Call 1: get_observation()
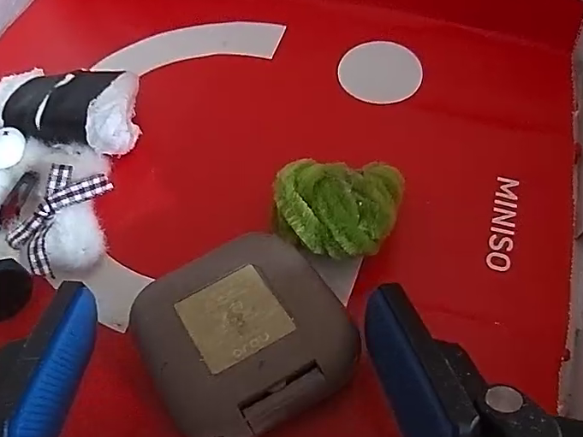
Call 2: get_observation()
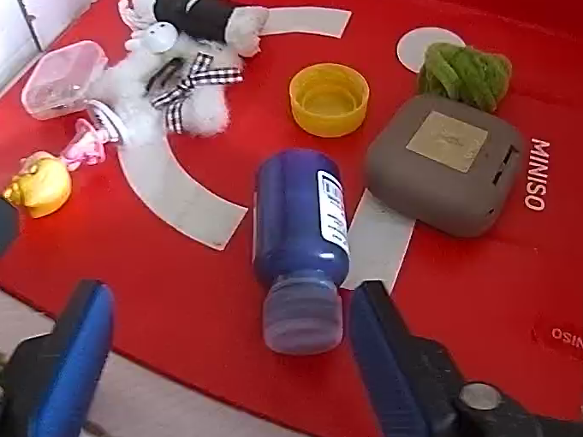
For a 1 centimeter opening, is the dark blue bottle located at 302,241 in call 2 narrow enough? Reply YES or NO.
NO

